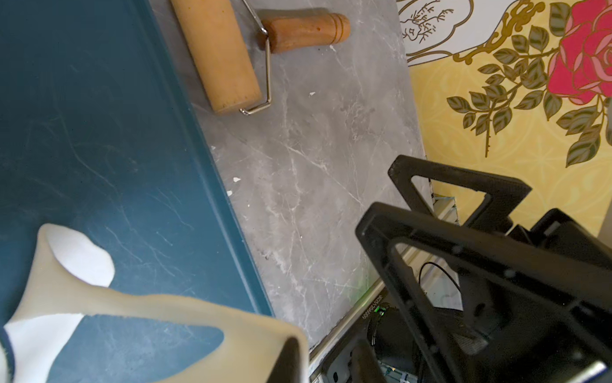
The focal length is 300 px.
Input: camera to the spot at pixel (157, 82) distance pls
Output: About 214 mm.
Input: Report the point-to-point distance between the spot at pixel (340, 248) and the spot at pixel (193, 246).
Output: About 175 mm.
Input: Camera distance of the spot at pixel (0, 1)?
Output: About 164 mm.
